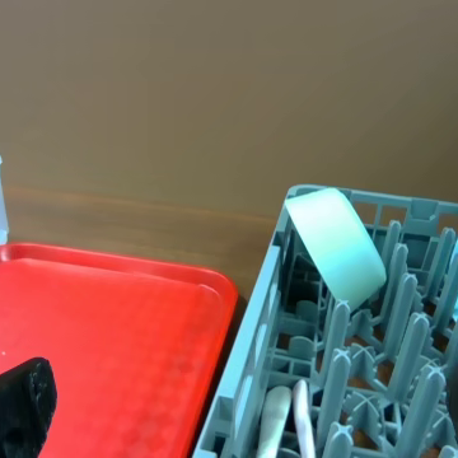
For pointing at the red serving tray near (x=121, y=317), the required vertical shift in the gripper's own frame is down.
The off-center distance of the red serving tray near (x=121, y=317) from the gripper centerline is 5.0 inches to the left.
